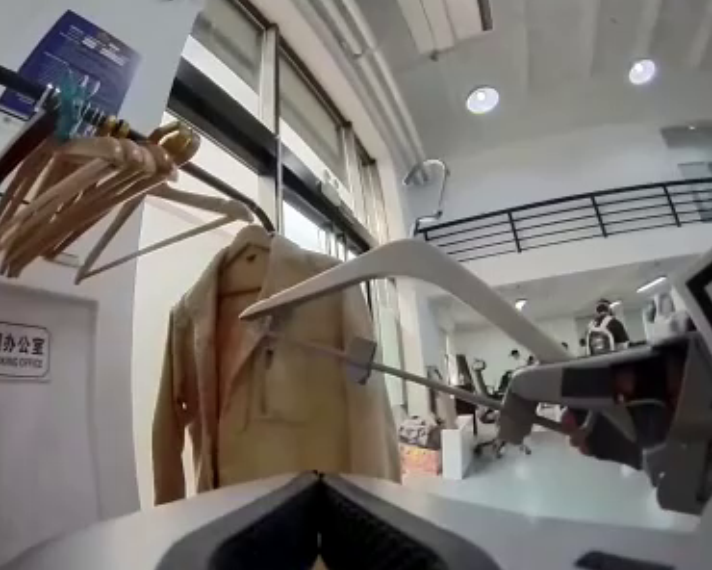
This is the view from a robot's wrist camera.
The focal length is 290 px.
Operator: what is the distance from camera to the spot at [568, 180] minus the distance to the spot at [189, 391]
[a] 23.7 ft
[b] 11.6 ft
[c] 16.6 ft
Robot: [b] 11.6 ft
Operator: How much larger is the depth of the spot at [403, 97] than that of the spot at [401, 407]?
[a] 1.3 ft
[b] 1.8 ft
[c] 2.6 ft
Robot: [c] 2.6 ft
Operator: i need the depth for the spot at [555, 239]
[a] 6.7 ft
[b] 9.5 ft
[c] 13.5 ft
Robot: [c] 13.5 ft
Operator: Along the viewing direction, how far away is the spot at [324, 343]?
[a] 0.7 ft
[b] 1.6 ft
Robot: [b] 1.6 ft
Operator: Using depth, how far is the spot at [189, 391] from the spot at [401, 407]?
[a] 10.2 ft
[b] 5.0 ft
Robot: [a] 10.2 ft
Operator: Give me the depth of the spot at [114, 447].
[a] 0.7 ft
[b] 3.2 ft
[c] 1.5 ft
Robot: [c] 1.5 ft
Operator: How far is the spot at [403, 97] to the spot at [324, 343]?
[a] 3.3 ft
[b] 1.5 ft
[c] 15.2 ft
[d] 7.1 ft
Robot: [c] 15.2 ft
